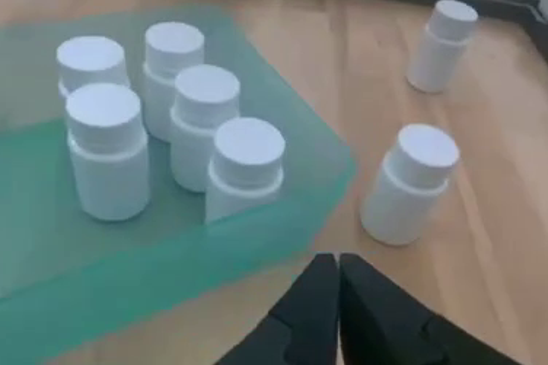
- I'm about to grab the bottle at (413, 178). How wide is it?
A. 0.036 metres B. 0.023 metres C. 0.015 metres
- A.
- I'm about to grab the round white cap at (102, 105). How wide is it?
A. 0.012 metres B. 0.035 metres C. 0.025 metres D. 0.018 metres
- B.
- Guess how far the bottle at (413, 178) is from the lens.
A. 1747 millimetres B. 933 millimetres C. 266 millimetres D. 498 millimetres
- C.
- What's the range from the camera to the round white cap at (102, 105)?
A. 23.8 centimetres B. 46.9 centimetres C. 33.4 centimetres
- A.
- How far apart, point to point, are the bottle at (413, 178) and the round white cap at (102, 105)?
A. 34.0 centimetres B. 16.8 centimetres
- B.
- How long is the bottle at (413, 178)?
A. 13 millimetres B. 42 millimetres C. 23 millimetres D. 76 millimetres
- D.
